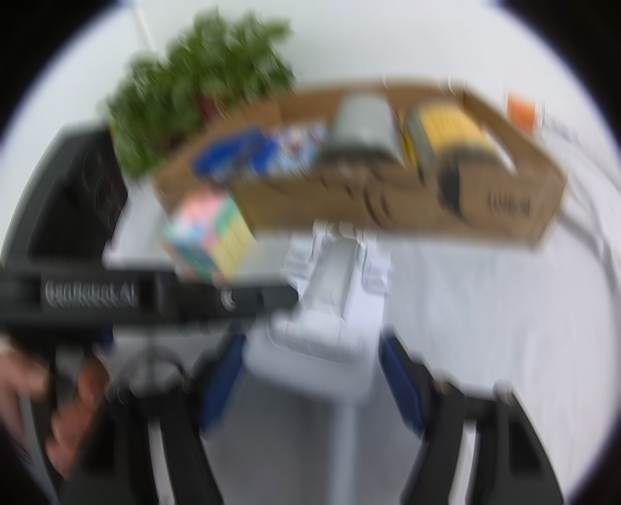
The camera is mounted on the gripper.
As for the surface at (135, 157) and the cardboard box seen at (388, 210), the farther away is the surface at (135, 157).
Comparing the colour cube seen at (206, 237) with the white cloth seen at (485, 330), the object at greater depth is the colour cube.
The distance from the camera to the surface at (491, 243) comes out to seventeen centimetres.
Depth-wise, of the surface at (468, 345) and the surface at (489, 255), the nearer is the surface at (468, 345).
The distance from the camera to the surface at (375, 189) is seventeen centimetres.
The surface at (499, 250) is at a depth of seventeen centimetres.
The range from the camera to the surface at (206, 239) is seventeen centimetres.
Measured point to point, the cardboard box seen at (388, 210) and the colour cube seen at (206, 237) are fourteen centimetres apart.
